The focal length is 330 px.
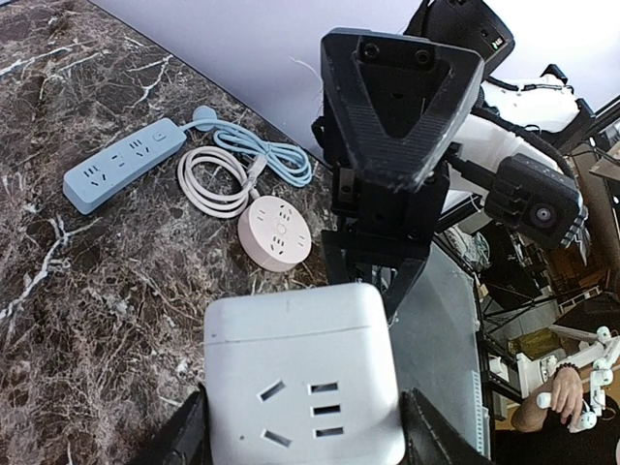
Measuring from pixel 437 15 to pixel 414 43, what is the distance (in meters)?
0.10

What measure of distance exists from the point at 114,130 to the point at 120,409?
320mm

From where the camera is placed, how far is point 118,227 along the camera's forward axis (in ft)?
1.03

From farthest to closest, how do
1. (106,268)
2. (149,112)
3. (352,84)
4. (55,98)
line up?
(149,112)
(55,98)
(106,268)
(352,84)

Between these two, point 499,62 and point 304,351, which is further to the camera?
point 499,62

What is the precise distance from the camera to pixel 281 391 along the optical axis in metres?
0.08

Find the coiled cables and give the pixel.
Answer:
(253, 167)

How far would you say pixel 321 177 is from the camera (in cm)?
61.4

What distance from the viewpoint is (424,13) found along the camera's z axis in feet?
0.58

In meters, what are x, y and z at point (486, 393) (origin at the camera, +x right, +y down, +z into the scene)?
(0.455, 0.394, 0.668)

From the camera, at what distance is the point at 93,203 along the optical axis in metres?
0.28

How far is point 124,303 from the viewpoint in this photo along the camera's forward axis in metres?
0.28

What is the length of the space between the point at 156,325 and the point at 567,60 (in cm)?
82.8

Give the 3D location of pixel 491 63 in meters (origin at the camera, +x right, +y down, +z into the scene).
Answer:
(0.132, -0.119, 0.186)

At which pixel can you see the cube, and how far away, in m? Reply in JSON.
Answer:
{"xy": [302, 377], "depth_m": 0.085}

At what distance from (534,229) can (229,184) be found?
15.05 inches

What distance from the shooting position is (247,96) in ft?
2.07

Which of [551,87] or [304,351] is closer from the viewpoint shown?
[304,351]

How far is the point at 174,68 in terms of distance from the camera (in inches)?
19.42
